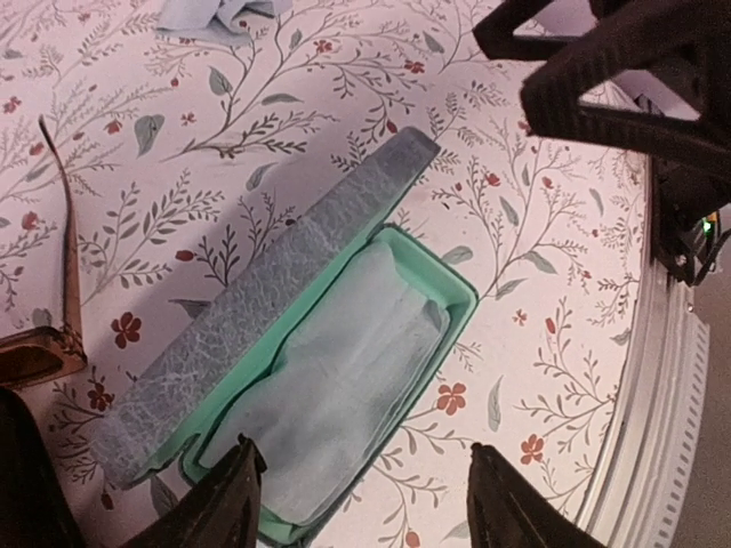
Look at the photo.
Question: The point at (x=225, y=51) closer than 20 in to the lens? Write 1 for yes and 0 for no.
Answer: 1

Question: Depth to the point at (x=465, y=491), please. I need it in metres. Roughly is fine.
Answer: around 0.18 m

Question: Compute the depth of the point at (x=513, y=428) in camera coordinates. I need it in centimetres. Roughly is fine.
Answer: around 20 cm

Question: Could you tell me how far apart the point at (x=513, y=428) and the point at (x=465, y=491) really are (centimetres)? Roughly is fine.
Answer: around 5 cm

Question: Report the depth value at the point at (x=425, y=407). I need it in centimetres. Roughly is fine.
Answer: around 19 cm

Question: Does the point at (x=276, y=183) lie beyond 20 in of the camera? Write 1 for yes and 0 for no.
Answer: 0

